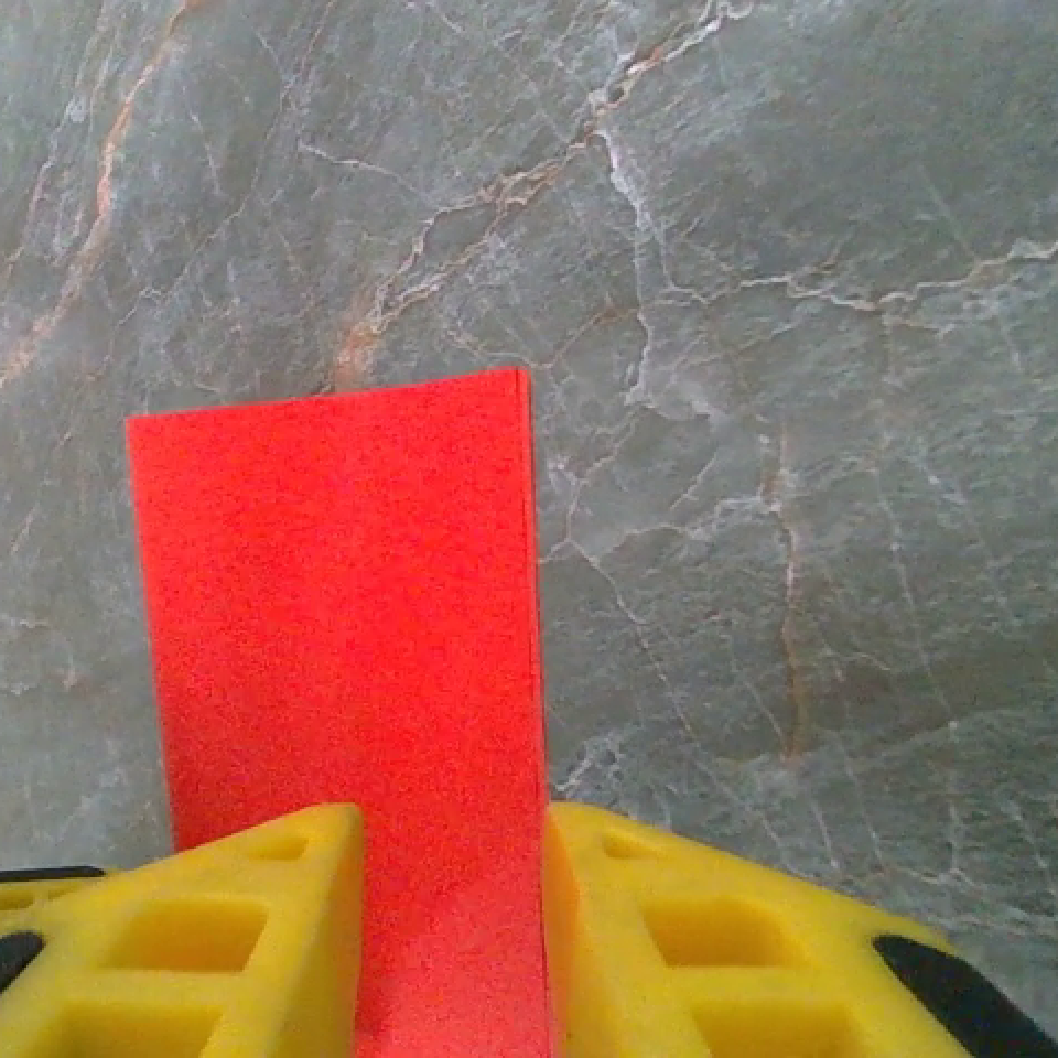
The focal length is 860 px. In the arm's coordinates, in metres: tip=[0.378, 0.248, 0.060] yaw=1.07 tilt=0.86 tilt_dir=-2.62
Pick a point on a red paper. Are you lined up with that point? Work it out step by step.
Red paper: at (338, 545)
Going straight down, the gripper lands at: (659, 758)
Error right in the picture: about -0.066 m
Error up in the picture: about 0.028 m
Picture right, in the arm's axes = (cos(yaw), sin(yaw)) = (cos(1.07), sin(1.07)) = (0.480, 0.877)
Picture up, in the arm's axes = (-sin(yaw), cos(yaw)) = (-0.877, 0.480)
Move = error right * picture right + error up * picture up = -0.066 * (0.480, 0.877) + 0.028 * (-0.877, 0.480) = (-0.056, -0.044) m
Target = tip + move = (0.378, 0.248) + (-0.056, -0.044) = (0.322, 0.204) m
Length of the move = sqrt((-0.056)^2 + (-0.044)^2) = 0.071 m
Lined up (within 0.02 m)? 0.071 >= 0.02, so no
